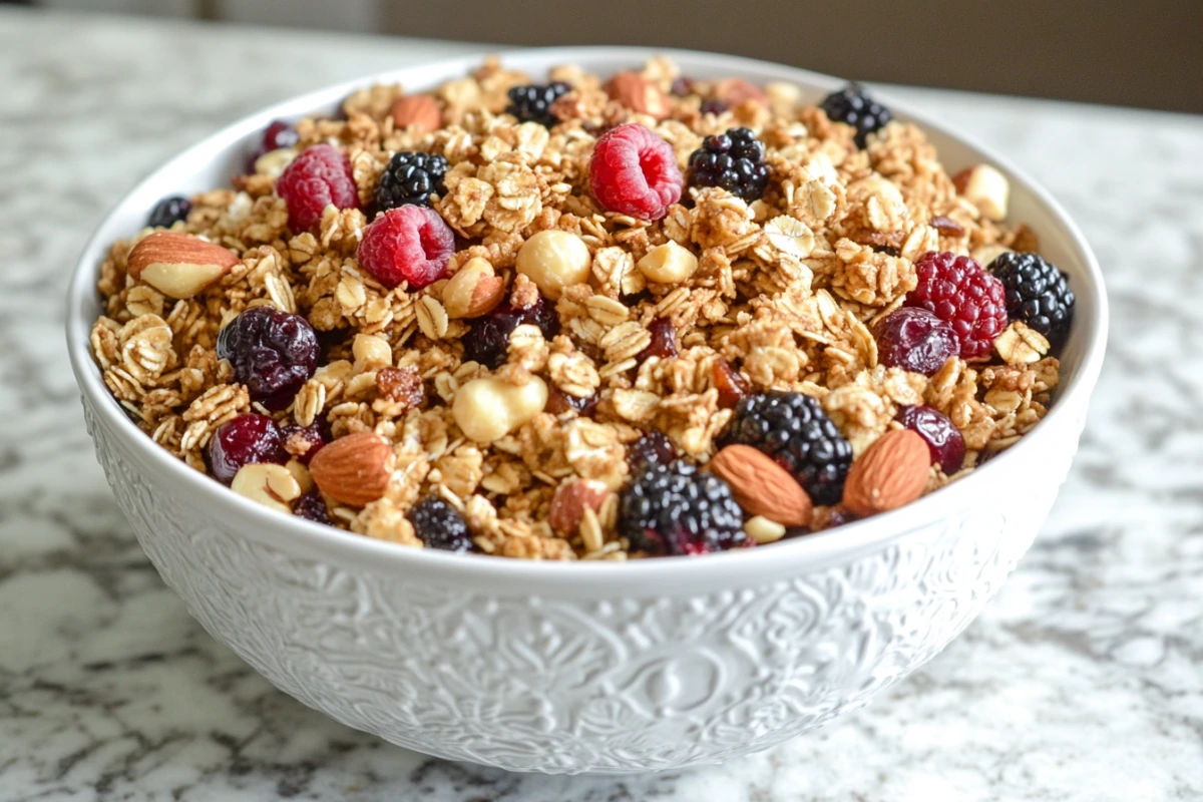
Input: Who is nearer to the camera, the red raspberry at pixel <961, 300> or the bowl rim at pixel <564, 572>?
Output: bowl rim
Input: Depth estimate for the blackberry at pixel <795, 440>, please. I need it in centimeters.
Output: 35.2
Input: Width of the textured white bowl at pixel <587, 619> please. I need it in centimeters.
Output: 16.4
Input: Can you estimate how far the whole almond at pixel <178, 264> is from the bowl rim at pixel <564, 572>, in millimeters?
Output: 129
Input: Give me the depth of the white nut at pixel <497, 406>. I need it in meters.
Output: 0.361
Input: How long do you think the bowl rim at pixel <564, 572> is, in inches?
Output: 7.3
